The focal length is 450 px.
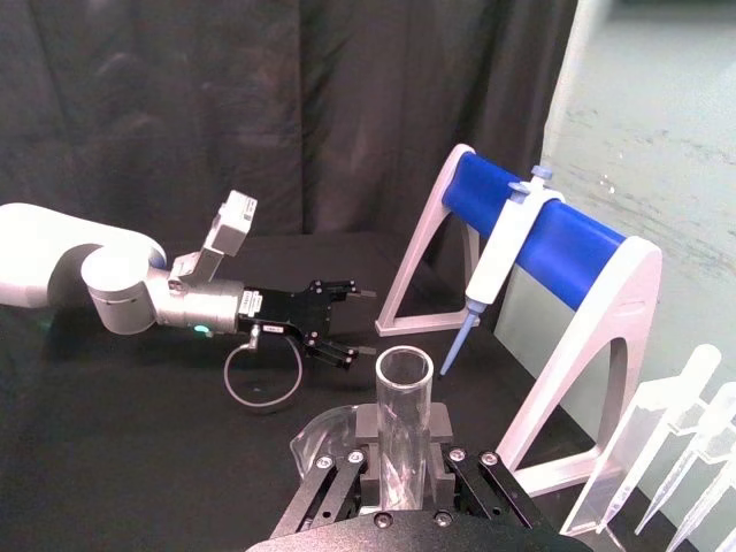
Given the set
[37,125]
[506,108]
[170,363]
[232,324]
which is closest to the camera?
[232,324]

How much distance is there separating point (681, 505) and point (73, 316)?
37.01 inches

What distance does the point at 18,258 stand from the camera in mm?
426

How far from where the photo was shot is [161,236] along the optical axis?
852 millimetres

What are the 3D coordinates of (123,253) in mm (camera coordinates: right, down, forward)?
(-241, -23, 447)

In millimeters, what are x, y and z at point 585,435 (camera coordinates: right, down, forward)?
(257, 186, 528)

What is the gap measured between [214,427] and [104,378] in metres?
0.156

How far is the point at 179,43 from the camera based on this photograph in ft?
2.300

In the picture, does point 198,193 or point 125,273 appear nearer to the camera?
point 125,273

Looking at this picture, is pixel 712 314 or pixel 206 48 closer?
pixel 712 314

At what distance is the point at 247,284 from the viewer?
2.469ft

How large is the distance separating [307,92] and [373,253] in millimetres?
318

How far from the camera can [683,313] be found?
2.279ft

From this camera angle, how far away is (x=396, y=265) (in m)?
0.856

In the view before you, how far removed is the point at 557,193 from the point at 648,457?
230 mm

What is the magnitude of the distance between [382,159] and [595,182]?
0.401 meters

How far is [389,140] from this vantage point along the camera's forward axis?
88.5cm

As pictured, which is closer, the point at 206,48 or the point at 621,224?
the point at 206,48

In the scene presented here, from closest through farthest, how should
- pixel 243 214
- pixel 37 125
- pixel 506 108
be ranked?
pixel 243 214
pixel 37 125
pixel 506 108

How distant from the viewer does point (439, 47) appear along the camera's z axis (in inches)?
32.21

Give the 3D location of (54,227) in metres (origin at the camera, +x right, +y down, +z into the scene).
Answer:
(-0.315, -0.050, 0.452)

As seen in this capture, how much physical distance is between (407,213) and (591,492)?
2.231ft

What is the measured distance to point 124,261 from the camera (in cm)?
44.1
